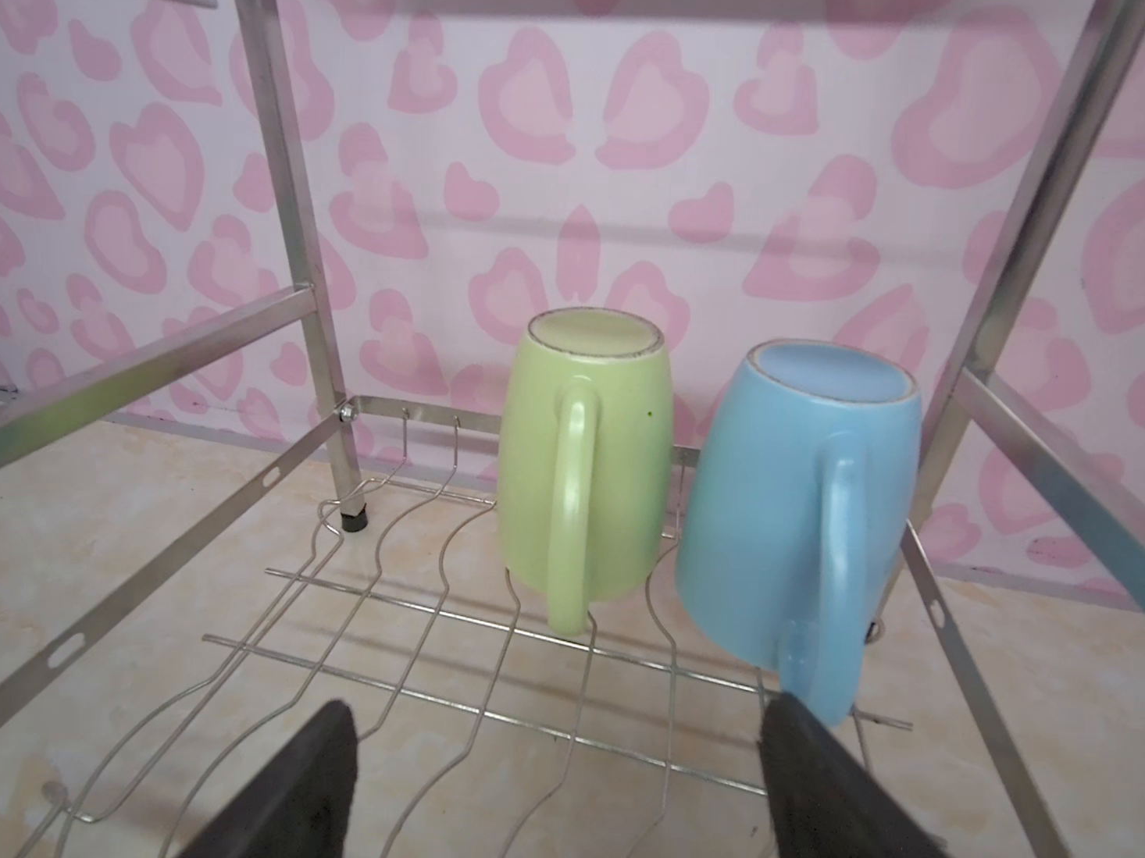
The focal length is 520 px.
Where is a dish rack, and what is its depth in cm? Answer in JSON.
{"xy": [1139, 546], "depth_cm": 12.8}
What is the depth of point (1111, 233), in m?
0.268
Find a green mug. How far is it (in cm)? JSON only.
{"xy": [586, 418], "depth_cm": 18.8}
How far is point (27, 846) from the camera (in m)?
0.193
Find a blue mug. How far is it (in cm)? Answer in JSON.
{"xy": [800, 500], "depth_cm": 17.6}
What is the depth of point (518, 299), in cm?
35.5
